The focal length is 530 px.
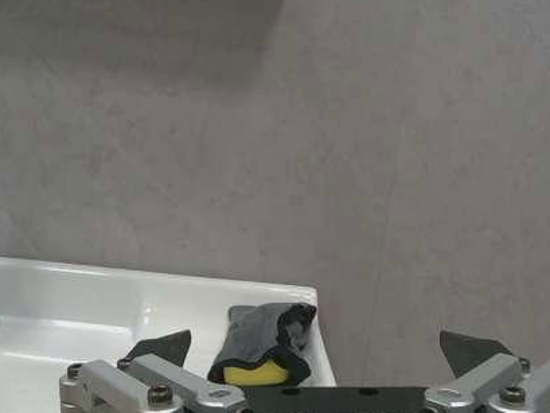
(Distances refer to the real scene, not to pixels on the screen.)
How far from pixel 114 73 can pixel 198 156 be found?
0.450 feet

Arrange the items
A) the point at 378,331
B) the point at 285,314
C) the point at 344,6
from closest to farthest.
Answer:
the point at 285,314 → the point at 344,6 → the point at 378,331

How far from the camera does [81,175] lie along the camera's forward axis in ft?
2.109

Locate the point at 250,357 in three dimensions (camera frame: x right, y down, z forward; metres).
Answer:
(-0.024, 0.148, 0.510)

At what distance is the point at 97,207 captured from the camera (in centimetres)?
65.0

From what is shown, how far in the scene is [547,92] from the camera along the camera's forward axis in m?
0.633

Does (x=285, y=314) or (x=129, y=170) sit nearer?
(x=285, y=314)

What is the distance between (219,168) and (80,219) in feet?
0.603

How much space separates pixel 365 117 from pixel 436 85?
0.095m

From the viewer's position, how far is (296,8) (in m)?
0.624

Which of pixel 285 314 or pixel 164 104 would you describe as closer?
pixel 285 314

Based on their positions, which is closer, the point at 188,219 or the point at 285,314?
the point at 285,314

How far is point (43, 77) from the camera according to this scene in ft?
2.045

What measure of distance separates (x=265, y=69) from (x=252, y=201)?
0.530 feet

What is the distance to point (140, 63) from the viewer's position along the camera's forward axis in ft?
2.057

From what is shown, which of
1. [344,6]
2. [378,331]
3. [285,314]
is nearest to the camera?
[285,314]

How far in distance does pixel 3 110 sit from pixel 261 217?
33.1 cm

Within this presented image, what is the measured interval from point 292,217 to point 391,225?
0.423ft

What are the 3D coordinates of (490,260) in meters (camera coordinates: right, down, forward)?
(0.281, 0.071, 0.672)

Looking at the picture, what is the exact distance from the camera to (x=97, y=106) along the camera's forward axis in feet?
2.072

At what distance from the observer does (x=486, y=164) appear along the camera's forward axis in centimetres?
65.0

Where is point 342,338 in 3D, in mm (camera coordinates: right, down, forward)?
(90, 177, 695)

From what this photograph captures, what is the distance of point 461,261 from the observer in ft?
2.214
